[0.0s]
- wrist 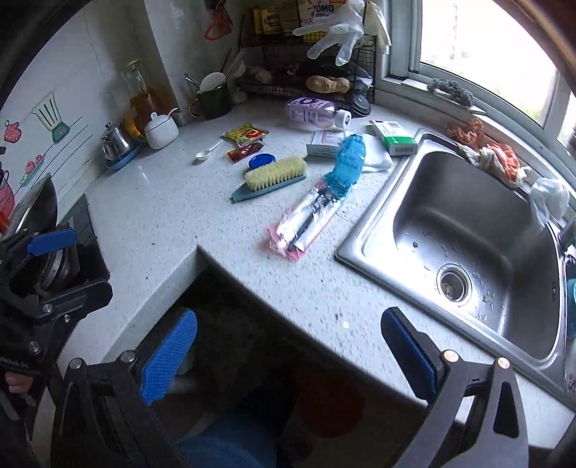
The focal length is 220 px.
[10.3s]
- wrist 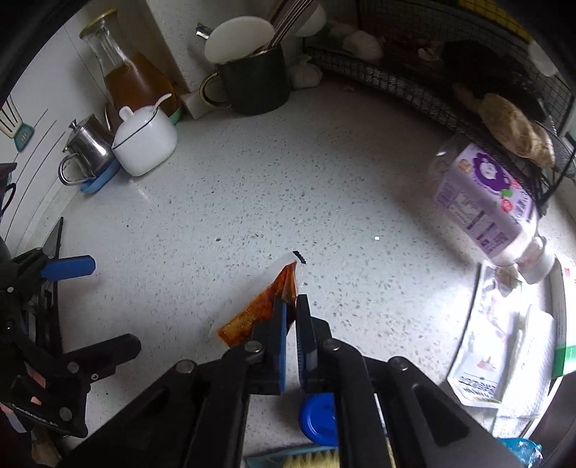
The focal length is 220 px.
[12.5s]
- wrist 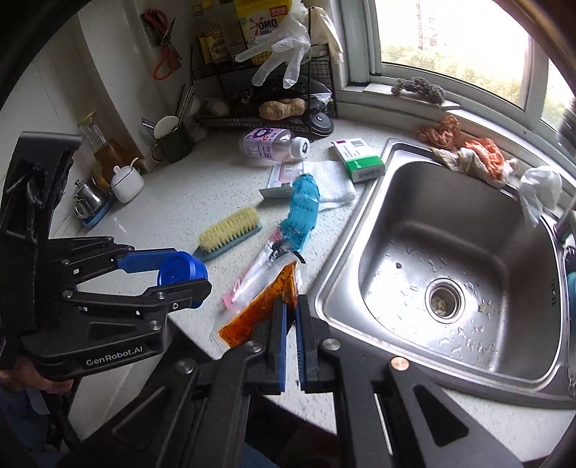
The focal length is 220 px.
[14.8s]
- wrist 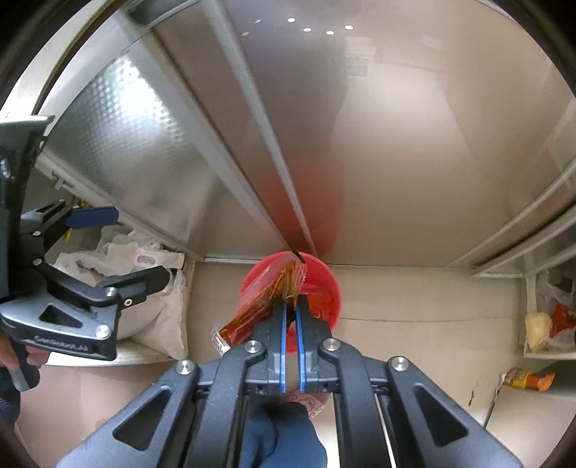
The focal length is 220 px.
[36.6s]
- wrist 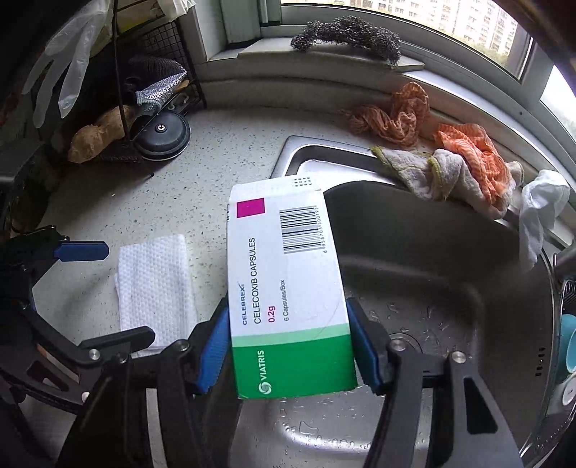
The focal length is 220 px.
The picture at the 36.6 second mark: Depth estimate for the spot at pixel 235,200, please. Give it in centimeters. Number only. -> 13.0
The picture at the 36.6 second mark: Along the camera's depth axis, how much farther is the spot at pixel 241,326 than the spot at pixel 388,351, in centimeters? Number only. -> 2.6
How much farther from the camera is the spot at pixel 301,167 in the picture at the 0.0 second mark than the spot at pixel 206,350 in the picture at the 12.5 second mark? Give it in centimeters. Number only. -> 5.2
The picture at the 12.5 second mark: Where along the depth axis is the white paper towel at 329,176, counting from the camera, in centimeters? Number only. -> 31.1
